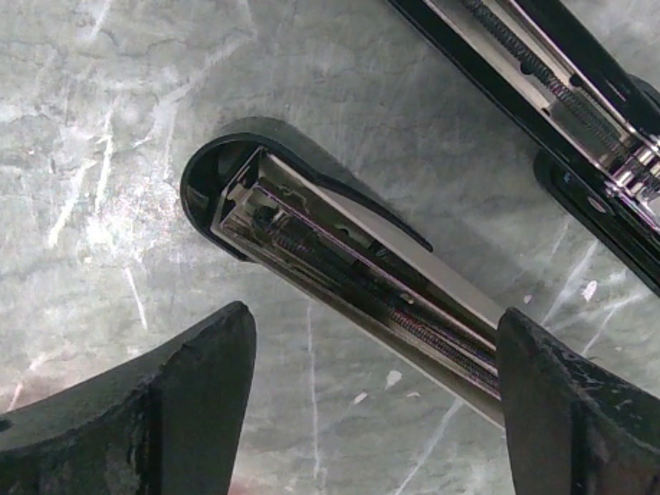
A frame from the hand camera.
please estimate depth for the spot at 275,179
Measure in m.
About 0.138 m
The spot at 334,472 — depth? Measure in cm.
About 21.6 cm
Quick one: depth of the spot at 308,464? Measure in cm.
About 21.4 cm
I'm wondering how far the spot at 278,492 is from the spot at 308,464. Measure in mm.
About 17 mm
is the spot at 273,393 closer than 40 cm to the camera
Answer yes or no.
Yes
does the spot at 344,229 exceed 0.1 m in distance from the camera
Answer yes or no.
Yes
